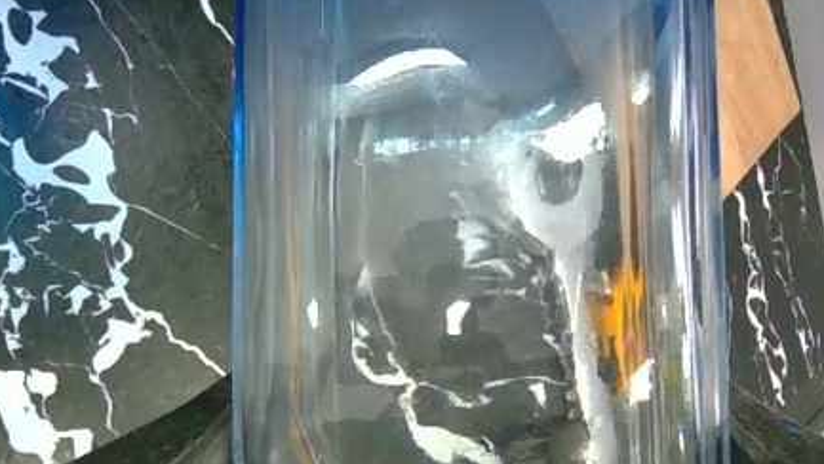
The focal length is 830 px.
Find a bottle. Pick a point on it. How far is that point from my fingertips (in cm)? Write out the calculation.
Where the fingertips would meet: pixel (481, 362), depth: about 14.9 cm
Bottle: pixel (484, 341), depth: about 9.3 cm
Ahead = object depth - fingertip depth = 9.3 - 14.9 = -5.6 cm
Right of the fingertips: about 0.1 cm
Down from the fingertips: about -0.9 cm
Distance = sqrt(ahead^2 + right^2 + down^2) = sqrt((-5.6)^2 + 0.1^2 + (-0.9)^2) = 5.7 cm
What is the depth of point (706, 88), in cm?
9.9
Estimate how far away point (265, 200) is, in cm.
9.4
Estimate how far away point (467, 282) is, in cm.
9.3
